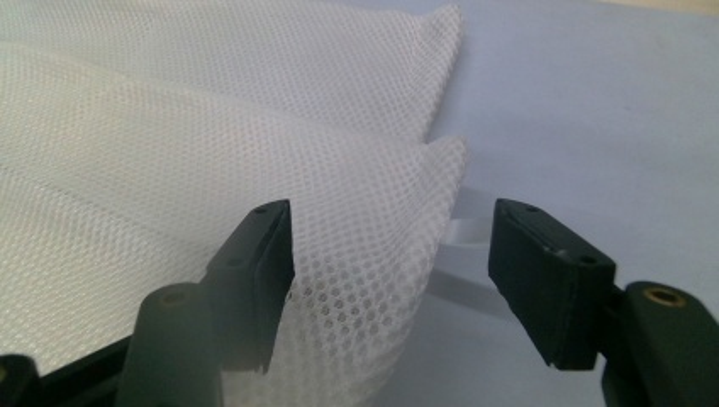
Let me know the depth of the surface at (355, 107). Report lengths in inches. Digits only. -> 7.8
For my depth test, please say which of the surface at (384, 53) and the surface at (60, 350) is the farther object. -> surface at (384, 53)
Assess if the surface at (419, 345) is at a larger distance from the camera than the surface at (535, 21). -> No.
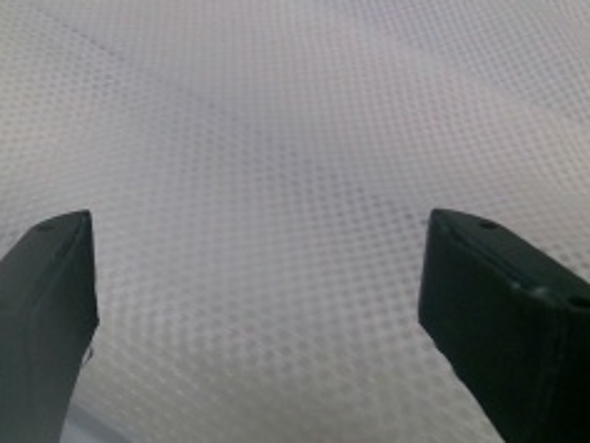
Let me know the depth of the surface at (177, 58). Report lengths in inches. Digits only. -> 9.0
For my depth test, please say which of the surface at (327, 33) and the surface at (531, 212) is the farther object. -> surface at (327, 33)
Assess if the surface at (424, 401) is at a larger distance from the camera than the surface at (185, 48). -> No.
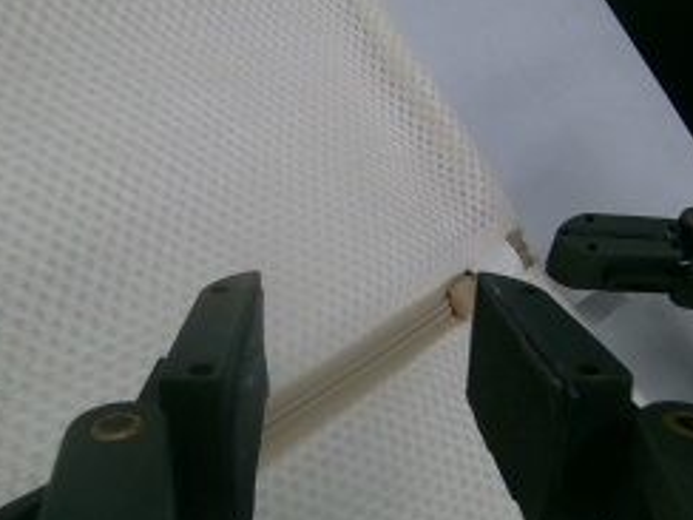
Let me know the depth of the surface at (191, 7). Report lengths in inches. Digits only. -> 7.8
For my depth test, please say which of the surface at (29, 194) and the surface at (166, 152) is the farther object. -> surface at (166, 152)
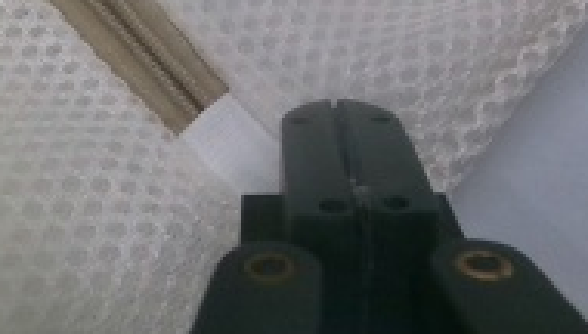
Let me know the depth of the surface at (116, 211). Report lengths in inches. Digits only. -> 3.9
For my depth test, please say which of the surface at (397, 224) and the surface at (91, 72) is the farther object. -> surface at (91, 72)
